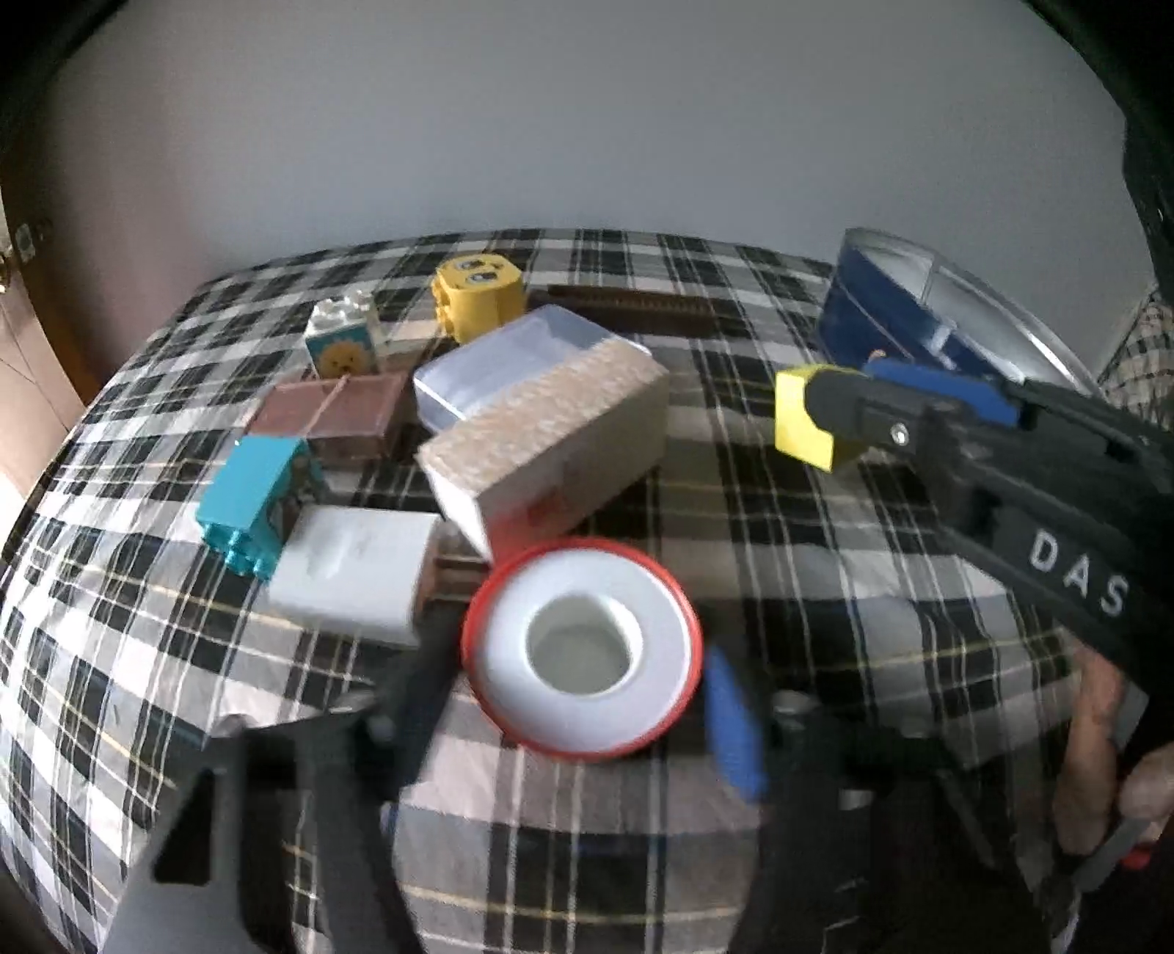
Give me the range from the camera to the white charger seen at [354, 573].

approximately 11.1cm

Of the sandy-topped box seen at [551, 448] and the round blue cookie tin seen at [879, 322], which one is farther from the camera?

the round blue cookie tin

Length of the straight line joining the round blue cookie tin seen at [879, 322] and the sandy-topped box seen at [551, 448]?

approximately 17.3cm

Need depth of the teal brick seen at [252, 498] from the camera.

approximately 11.5cm

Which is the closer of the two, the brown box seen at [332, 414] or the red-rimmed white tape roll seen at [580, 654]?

the red-rimmed white tape roll

